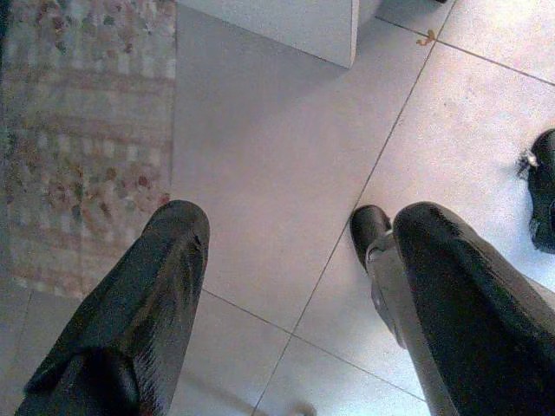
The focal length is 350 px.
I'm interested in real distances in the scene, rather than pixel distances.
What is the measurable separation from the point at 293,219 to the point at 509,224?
0.353 meters

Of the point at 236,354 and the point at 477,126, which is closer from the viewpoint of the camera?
the point at 477,126

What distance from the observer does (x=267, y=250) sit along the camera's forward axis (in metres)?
0.647

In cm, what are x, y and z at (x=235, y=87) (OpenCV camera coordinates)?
(-7.9, -20.9, 60.7)

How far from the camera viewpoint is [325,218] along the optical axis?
0.616m

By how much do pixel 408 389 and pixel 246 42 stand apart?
2.236ft

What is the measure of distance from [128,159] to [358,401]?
0.640 meters

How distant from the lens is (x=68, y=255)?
739 mm

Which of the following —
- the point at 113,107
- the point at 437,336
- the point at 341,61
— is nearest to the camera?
the point at 437,336

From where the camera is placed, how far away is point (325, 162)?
599mm

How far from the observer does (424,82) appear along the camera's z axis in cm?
55.1

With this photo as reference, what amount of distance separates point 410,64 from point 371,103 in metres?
0.082

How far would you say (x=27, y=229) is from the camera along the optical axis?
0.745m

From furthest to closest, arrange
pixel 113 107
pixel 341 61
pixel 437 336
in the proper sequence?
pixel 113 107, pixel 341 61, pixel 437 336

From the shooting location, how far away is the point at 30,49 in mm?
671

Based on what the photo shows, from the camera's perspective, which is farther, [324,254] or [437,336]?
[324,254]

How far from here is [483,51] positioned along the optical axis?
530 mm

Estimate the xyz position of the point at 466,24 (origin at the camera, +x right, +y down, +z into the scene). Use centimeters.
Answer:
(28.2, -27.8, 52.8)

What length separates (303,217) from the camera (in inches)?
24.55

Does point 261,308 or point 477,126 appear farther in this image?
point 261,308

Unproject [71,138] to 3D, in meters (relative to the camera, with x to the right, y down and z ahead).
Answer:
(-0.414, -0.137, 0.687)

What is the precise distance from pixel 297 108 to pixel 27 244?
25.56 inches

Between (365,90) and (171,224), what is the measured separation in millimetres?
544
